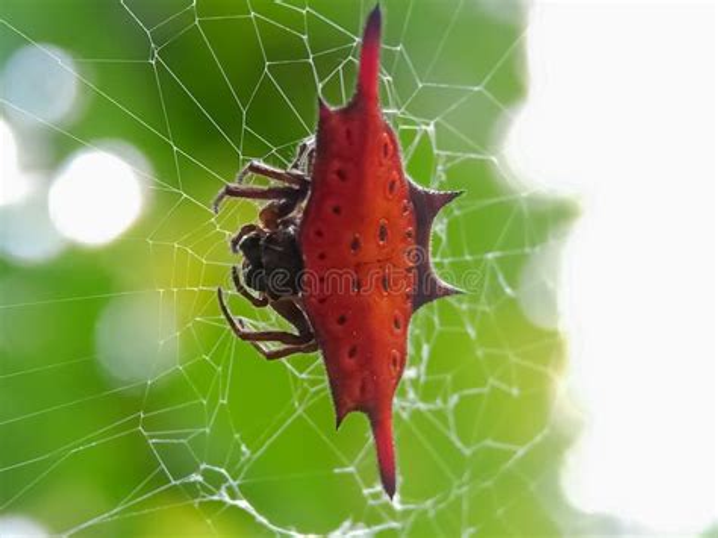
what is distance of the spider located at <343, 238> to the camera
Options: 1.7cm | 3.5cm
3.5cm

